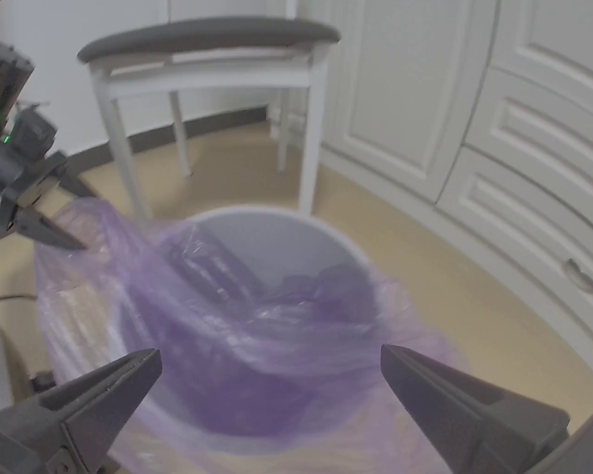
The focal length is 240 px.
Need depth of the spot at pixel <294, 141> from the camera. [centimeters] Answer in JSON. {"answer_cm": 96.3}
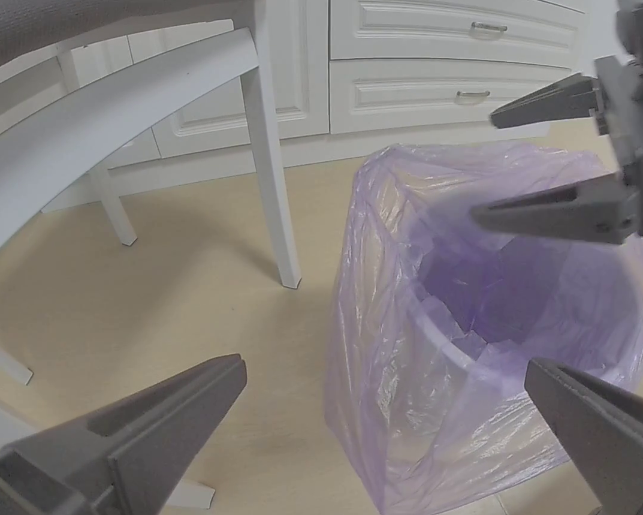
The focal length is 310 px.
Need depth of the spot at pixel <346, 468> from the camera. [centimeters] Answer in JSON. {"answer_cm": 34.0}
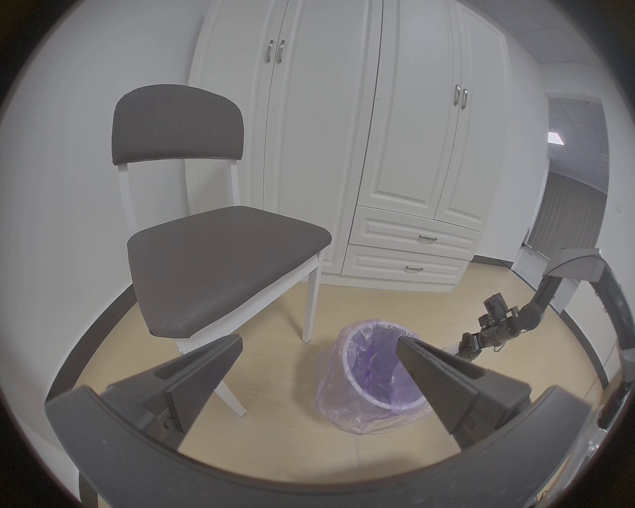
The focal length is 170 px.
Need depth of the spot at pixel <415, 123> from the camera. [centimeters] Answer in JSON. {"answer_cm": 52.9}
